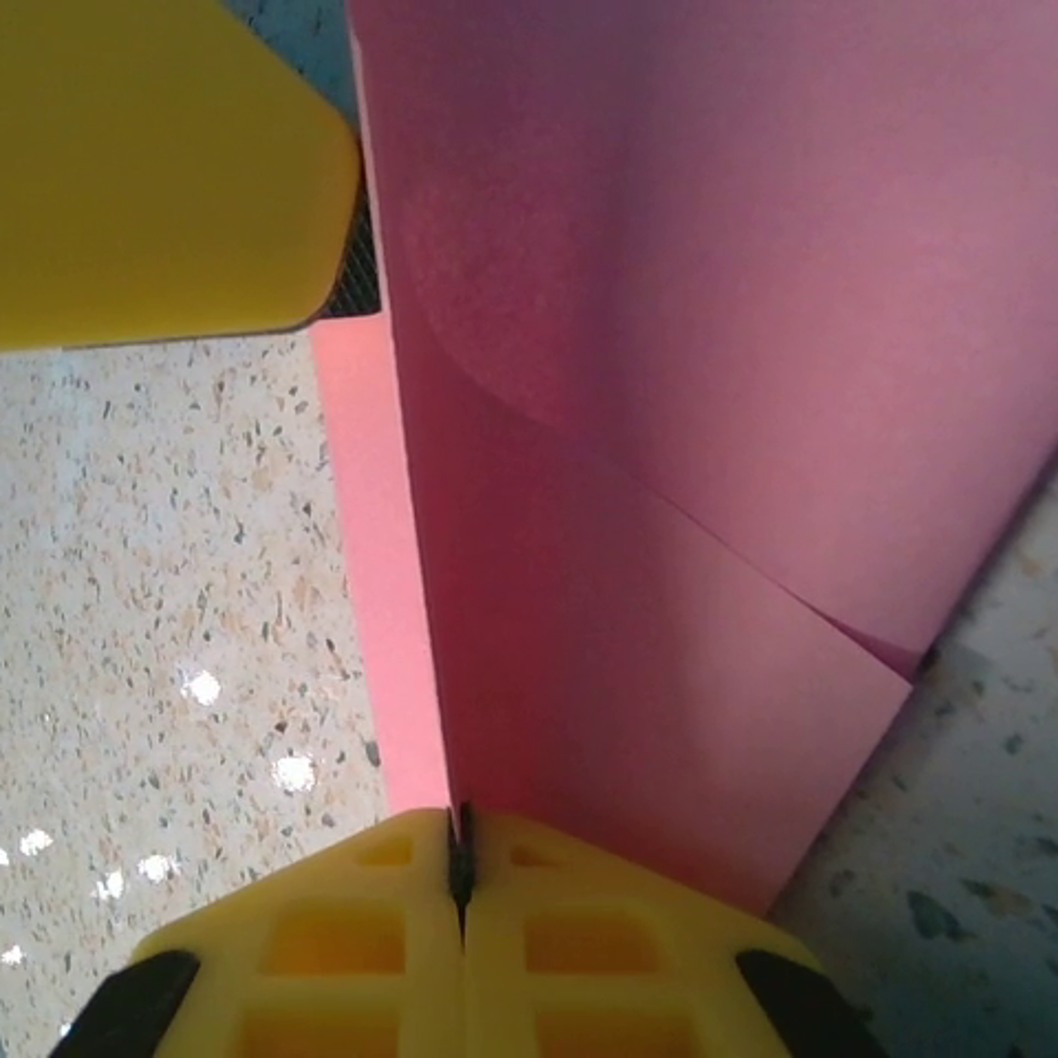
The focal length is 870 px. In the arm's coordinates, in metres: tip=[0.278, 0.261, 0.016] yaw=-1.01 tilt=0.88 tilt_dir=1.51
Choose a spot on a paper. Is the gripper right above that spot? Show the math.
Paper: pixel (693, 441)
Where the gripper would land: (520, 838)
Gap right in the image ≈ 0.024 m
Gap up in the image ≈ 0.043 m
Image right, in the arm's axes = (cos(yaw), sin(yaw)) = (cos(-1.01), sin(-1.01)) = (0.532, -0.847)
Image up, in the arm's axes = (-sin(yaw), cos(yaw)) = (0.847, 0.532)
Move = gap right · image right + gap up · image up = 0.024 · (0.532, -0.847) + 0.043 · (0.847, 0.532) = (0.049, 0.003) m
Target = tip + move = (0.278, 0.261) + (0.049, 0.003) = (0.327, 0.264) m
Distance to move = √(0.049² + 0.003²) = 0.049 m
Lined up (within 0.02 m)? 0.049 ≥ 0.02, so no
